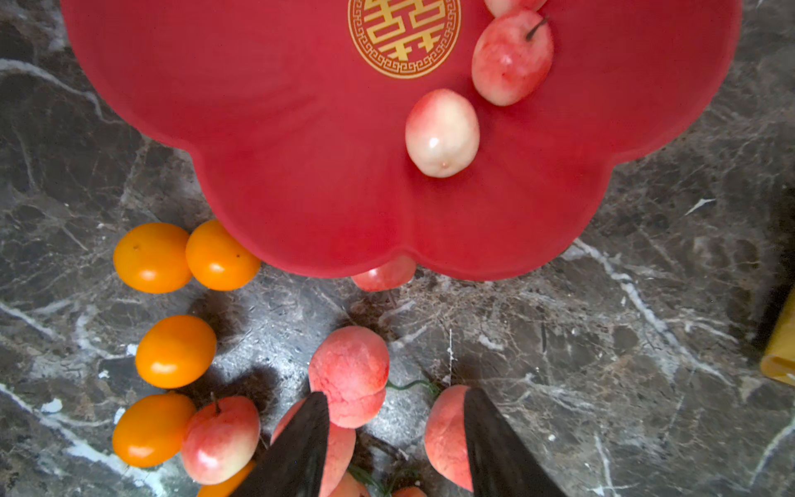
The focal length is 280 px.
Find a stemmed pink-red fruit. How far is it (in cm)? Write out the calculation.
Pixel: (511, 57)
Opposite edges: (481, 33), (543, 80)
Span in pixels = sqrt((543 - 481)^2 + (80 - 33)^2) = 78 px
Physical span: about 3.5 cm
Depth = focal length * physical span / span in pixels = 280 * 3.5 / 78 = 12.6 cm
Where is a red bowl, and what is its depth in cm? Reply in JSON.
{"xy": [249, 81], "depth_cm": 13.1}
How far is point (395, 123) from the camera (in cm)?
15.1
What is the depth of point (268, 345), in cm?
16.2
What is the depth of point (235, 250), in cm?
13.1
